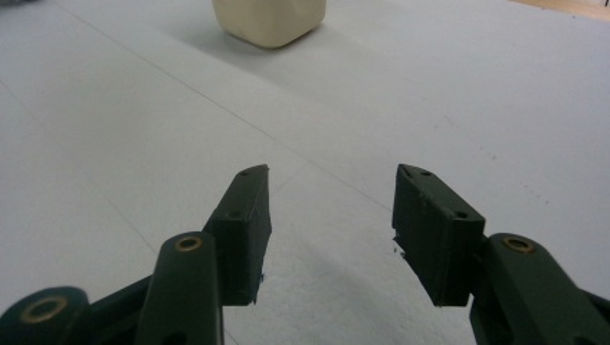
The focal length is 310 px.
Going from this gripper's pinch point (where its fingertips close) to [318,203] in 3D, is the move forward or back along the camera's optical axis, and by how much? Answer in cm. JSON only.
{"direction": "forward", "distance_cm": 5.4}

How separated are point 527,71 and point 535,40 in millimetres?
51

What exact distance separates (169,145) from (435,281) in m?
0.17

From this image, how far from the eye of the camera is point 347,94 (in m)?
0.23

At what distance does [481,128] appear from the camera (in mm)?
198

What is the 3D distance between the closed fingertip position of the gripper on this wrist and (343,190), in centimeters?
6.0

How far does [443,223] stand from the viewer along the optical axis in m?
0.07

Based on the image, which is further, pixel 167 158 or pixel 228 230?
pixel 167 158

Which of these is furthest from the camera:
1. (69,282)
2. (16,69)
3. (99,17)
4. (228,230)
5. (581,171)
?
(99,17)

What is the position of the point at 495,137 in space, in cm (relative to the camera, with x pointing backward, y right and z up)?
(-19.3, 11.9, 2.2)

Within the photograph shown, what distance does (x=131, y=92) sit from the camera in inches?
9.27

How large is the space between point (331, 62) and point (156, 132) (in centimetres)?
14.3

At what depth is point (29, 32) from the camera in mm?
305

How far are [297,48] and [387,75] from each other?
83mm

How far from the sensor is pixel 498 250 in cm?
6.5

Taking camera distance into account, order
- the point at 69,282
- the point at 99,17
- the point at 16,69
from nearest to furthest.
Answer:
the point at 69,282, the point at 16,69, the point at 99,17

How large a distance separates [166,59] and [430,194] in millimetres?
259

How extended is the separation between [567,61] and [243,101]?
254 mm

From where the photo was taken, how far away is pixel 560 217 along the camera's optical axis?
156 mm

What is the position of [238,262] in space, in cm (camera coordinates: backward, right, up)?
(-7.5, -1.6, -2.2)

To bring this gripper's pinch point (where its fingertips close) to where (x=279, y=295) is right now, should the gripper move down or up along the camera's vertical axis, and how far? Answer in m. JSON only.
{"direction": "down", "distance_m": 0.047}

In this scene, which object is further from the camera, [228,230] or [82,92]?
[82,92]

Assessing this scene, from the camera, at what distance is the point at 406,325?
0.13 metres

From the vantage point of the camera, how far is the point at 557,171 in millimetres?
175

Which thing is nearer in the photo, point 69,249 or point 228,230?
point 228,230

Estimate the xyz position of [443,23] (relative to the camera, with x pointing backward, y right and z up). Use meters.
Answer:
(-0.289, 0.130, 0.138)

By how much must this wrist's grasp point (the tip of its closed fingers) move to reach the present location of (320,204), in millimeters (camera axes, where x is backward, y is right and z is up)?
(-53, -1, -11)
